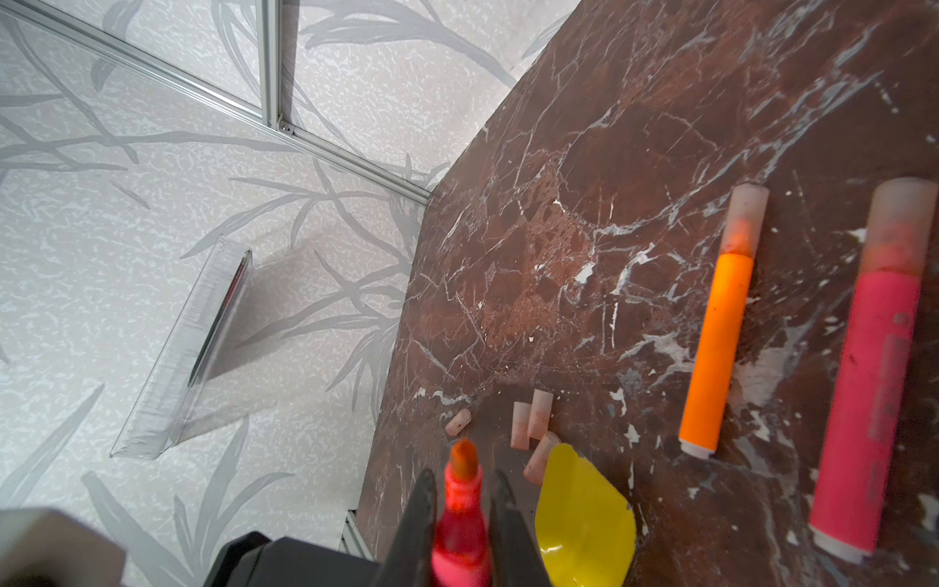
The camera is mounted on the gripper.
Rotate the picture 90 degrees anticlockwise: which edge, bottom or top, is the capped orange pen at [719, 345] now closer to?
top
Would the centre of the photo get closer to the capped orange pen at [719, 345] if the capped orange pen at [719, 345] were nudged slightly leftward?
yes
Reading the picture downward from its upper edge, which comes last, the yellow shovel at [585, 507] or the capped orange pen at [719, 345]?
the yellow shovel
